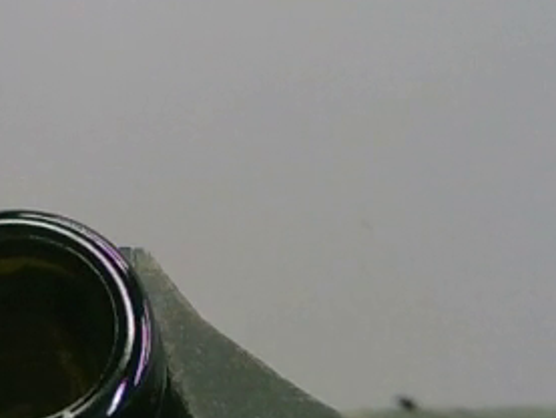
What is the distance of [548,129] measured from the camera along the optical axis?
624 mm

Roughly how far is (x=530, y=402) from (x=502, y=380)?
0.021 metres

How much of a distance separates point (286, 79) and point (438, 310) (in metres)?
0.201

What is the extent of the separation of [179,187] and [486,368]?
26.2cm

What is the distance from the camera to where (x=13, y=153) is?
30.80 inches

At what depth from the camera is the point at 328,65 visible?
67.4cm

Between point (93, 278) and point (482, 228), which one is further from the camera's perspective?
point (482, 228)

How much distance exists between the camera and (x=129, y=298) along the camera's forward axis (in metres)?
0.097

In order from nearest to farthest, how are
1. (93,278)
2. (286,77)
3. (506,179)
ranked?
(93,278)
(506,179)
(286,77)

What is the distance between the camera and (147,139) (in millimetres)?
732

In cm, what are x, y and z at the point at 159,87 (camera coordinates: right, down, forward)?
(-9.9, -10.2, 72.6)

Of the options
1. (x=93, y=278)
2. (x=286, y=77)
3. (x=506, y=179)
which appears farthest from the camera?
(x=286, y=77)

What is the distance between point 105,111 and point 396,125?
24.8 centimetres

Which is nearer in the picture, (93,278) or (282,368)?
(93,278)

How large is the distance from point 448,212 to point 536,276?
6.9cm

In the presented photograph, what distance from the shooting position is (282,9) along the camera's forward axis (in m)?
0.685

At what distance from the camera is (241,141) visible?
701 millimetres

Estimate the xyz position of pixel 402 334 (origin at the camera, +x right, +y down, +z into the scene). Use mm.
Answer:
(84, 88, 664)

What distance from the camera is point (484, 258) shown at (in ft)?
2.106

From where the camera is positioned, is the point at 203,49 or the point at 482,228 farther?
the point at 203,49

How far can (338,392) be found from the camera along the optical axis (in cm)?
68.2

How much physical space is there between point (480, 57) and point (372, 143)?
94 millimetres

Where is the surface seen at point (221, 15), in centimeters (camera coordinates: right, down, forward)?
(-4.6, -15.6, 70.4)
